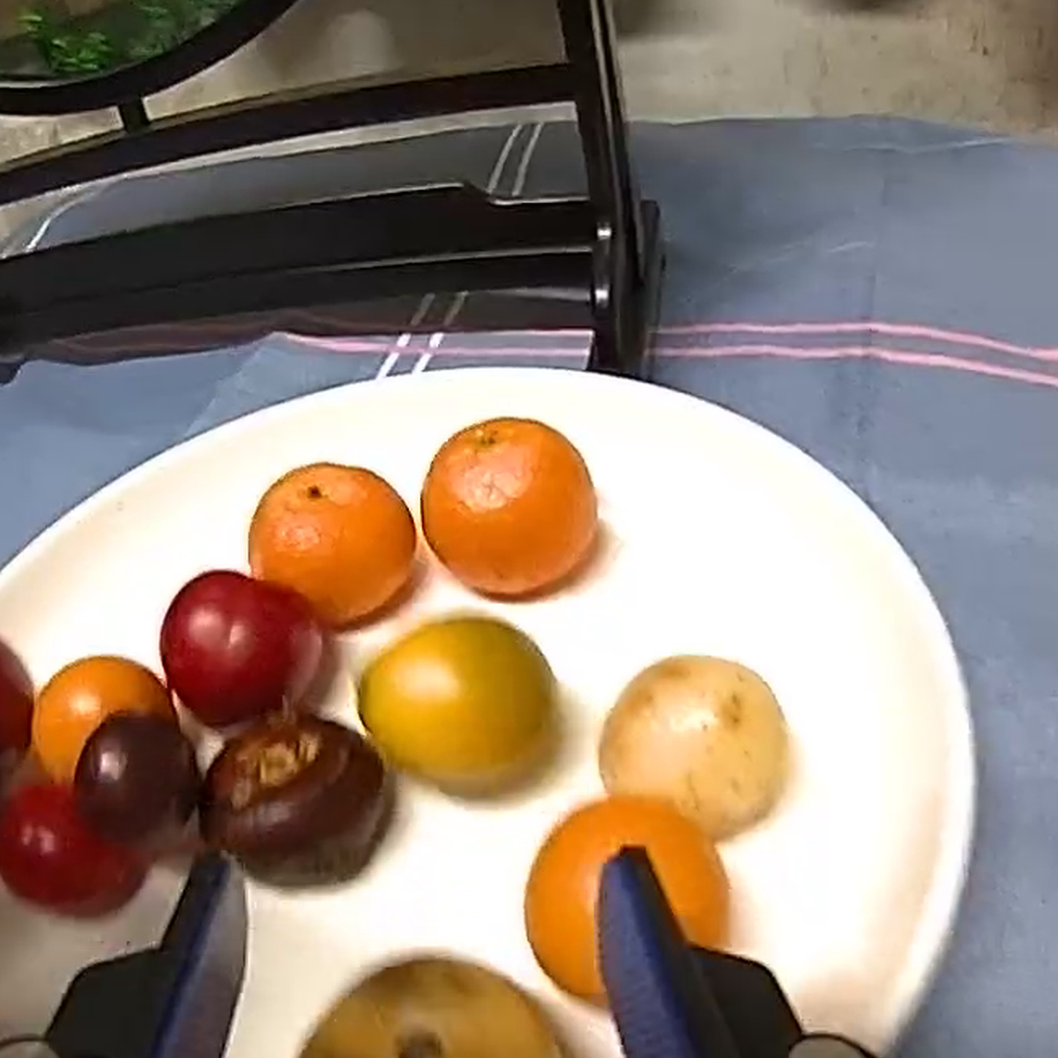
Suppose a bug flipped the camera feed horizontally. Would the dark purple fruit @ (x=135, y=778) then show up to the left or right of the big orange @ (x=505, y=498)?
a. right
b. left
a
If a cursor that belongs on the dark purple fruit @ (x=135, y=778) sat on the big orange @ (x=505, y=498) instead, which way would it be off, left or right?
a. right
b. left
a
